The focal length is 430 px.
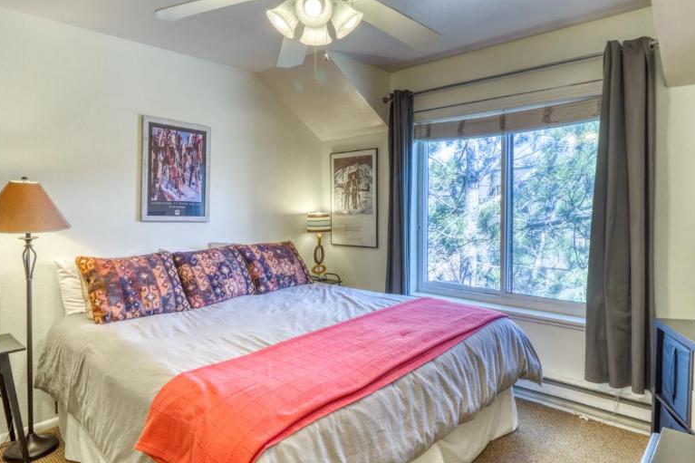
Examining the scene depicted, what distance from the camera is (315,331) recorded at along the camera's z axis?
85.6 inches

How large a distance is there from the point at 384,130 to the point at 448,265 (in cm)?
131

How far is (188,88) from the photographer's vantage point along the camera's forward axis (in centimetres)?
326

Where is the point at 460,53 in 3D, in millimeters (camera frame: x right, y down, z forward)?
(889, -1399, 3343)

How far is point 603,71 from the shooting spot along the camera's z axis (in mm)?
2629

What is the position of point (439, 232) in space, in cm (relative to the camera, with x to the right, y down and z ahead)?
(79, 0, 375)

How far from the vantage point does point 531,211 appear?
10.5ft

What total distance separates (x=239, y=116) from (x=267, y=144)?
0.36m

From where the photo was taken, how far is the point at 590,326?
2724 mm

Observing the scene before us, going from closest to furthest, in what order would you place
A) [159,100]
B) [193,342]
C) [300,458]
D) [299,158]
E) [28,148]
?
[300,458] < [193,342] < [28,148] < [159,100] < [299,158]

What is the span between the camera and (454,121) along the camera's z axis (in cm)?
344

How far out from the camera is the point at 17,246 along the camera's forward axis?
98.6 inches

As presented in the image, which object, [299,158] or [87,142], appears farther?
[299,158]

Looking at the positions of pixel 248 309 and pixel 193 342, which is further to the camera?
pixel 248 309

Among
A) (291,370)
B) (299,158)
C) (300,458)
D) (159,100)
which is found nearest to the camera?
(300,458)

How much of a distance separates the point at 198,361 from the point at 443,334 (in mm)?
1129

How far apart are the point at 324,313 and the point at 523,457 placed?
1.31m

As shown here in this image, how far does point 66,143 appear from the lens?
8.78 feet

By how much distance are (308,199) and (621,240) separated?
2.62 m

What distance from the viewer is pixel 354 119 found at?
3.86 meters

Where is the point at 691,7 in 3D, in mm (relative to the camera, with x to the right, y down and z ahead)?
(1627, -1061, 2018)

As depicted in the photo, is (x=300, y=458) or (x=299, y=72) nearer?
(x=300, y=458)

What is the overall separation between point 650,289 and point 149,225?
10.7 feet
